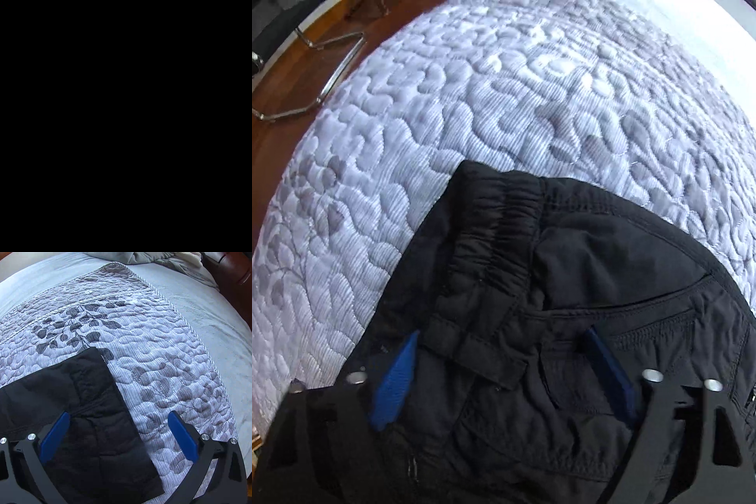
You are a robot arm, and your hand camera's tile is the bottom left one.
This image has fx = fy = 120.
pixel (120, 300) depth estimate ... 20.1 cm.
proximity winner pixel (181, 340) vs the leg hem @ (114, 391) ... The leg hem @ (114, 391).
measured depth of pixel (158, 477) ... 9.3 cm.
